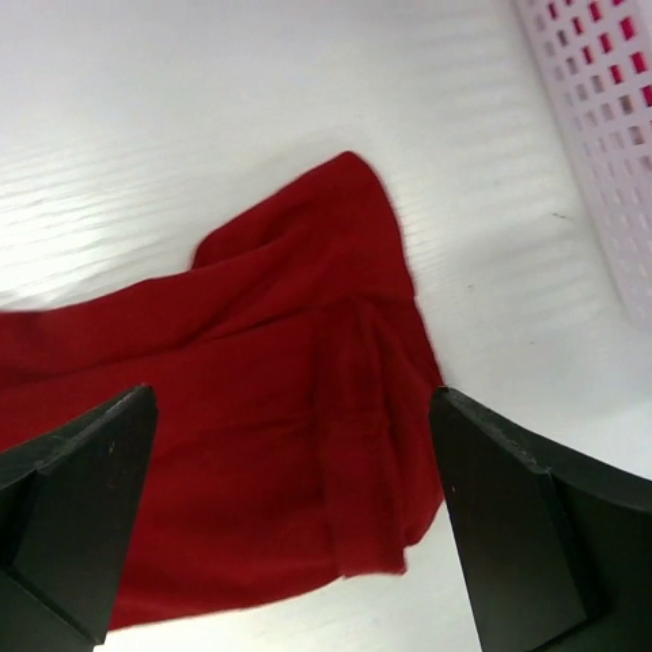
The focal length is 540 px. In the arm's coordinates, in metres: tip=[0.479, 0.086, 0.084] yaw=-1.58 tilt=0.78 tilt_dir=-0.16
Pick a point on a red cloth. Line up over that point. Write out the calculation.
Red cloth: at (284, 353)
Spot straight below the gripper: (266, 357)
Error right in the image ≈ 0.008 m
Error up in the image ≈ 0.001 m
Image right, in the arm's axes = (cos(yaw), sin(yaw)) = (cos(-1.58), sin(-1.58)) = (-0.009, -1.000)
Image up, in the arm's axes = (-sin(yaw), cos(yaw)) = (1.000, -0.009)
Move = error right * image right + error up * image up = 0.008 * (-0.009, -1.000) + 0.001 * (1.000, -0.009) = (0.001, -0.008) m
Goal = tip + move = (0.479, 0.086) + (0.001, -0.008) = (0.480, 0.078) m
Distance to move = sqrt(0.001^2 + (-0.008)^2) = 0.008 m
Lined up before moving (within 0.02 m)? 0.008 < 0.02, so yes
